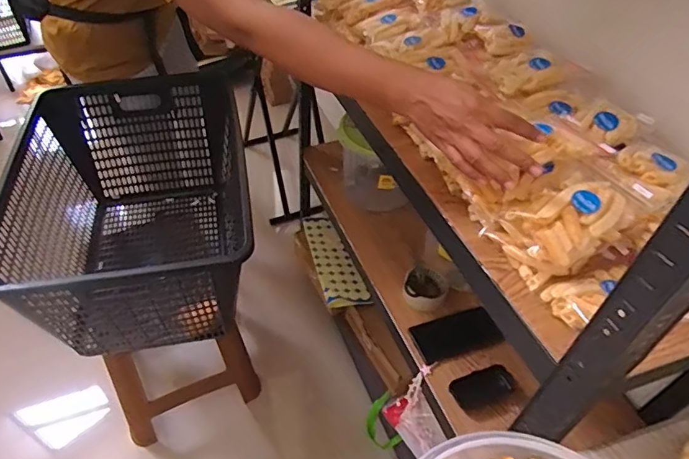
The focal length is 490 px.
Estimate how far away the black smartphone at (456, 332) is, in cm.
93.5
